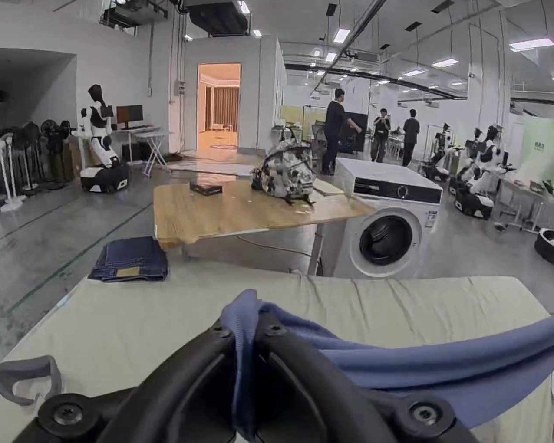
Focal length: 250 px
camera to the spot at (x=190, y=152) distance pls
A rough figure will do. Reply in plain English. About 19 feet.
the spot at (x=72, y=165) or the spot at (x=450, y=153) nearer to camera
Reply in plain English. The spot at (x=72, y=165) is nearer the lens.
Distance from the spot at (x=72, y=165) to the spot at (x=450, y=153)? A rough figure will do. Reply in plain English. Approximately 29 feet.
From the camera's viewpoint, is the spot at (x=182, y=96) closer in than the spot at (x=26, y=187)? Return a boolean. false
